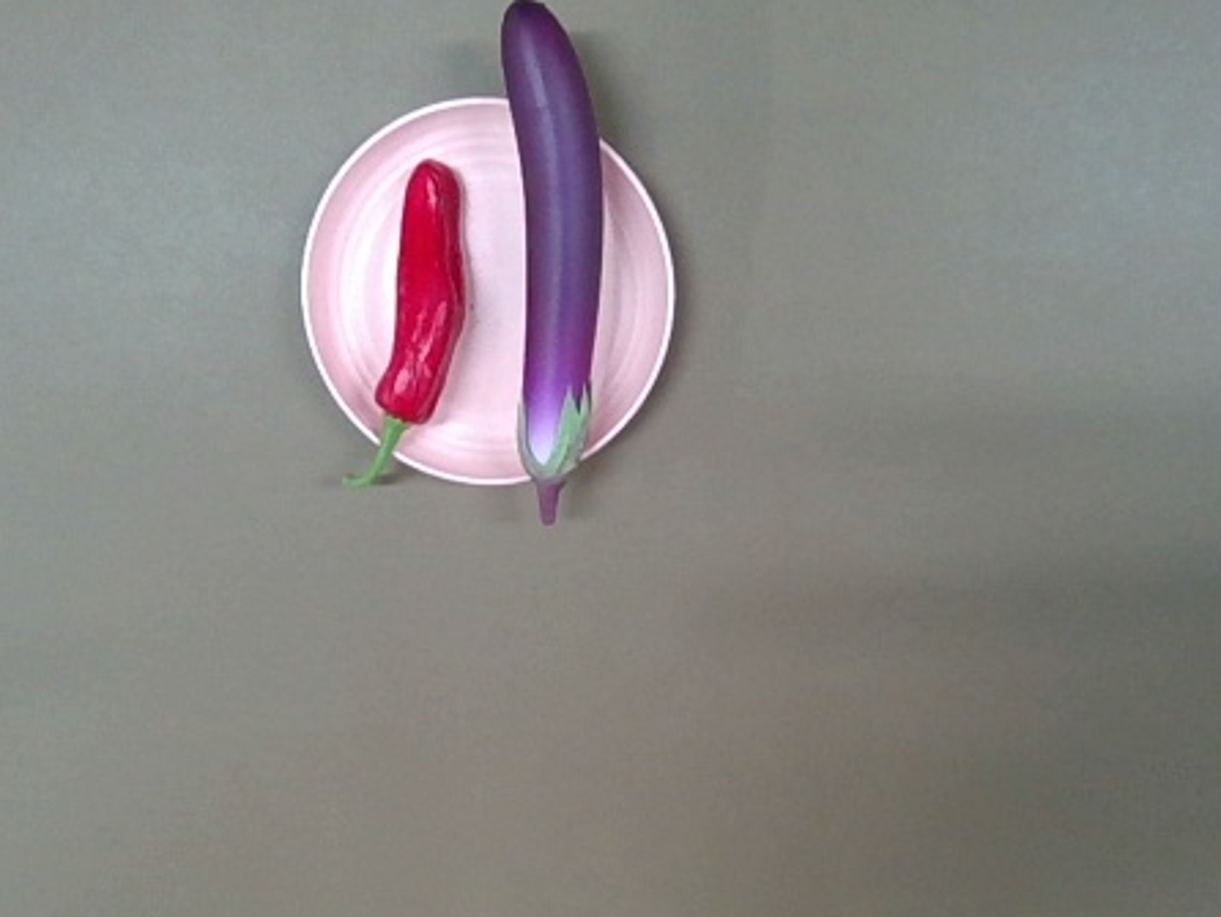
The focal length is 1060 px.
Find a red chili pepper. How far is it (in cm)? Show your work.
Position in the image: (431, 253)
Edge pixels: (395, 444), (452, 171)
Size in pixels = sqrt((452 - 395)^2 + (444 - 171)^2) = 279 px
Real size ≈ 14.5 cm
Distance from the camera = focal length * real size / size in pixels = 1060 * 14.5 / 279 = 55.1 cm
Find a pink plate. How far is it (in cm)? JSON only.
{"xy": [466, 444], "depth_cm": 59.8}
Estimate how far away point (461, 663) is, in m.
0.643
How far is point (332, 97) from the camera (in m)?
0.560
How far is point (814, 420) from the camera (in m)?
0.597
